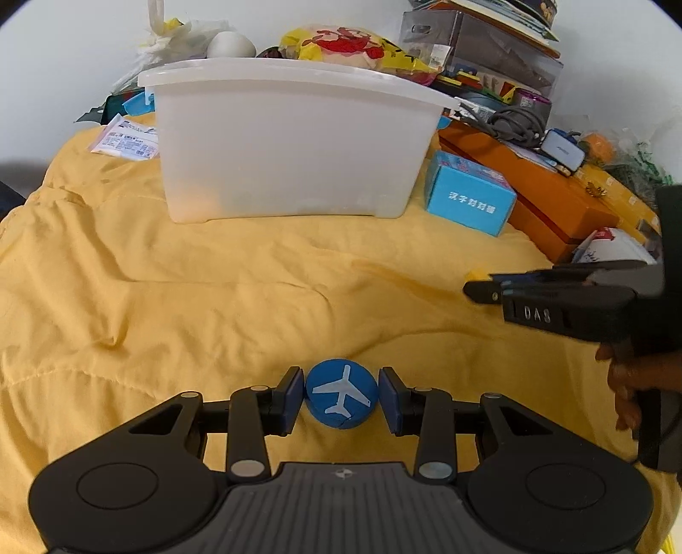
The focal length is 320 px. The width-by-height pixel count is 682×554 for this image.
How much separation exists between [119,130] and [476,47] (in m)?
0.614

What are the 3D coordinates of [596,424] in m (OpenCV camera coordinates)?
(0.194, 0.092, 0.170)

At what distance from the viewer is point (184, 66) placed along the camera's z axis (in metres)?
0.243

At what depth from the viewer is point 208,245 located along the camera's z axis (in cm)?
23.2

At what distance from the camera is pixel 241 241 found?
9.50 inches

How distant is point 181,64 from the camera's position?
23.7cm

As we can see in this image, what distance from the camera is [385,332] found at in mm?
204

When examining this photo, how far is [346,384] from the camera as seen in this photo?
0.474 feet

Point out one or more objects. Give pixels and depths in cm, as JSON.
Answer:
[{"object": "white translucent bin", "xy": [290, 141], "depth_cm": 22.4}, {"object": "blue carton", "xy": [469, 198], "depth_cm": 32.2}, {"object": "white airplane", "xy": [341, 397], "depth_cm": 13.9}]

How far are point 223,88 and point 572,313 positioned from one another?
254 millimetres

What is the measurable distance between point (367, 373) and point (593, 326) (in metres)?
0.116

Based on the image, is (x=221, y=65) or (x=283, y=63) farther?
(x=283, y=63)

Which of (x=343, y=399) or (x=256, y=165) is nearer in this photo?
(x=343, y=399)

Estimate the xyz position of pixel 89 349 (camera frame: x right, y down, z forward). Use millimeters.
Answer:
(-146, 26, 141)

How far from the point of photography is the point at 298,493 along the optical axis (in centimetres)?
5.3

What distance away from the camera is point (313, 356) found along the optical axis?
18.2 cm

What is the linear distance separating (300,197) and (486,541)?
27.3 cm

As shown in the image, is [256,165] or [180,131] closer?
[180,131]
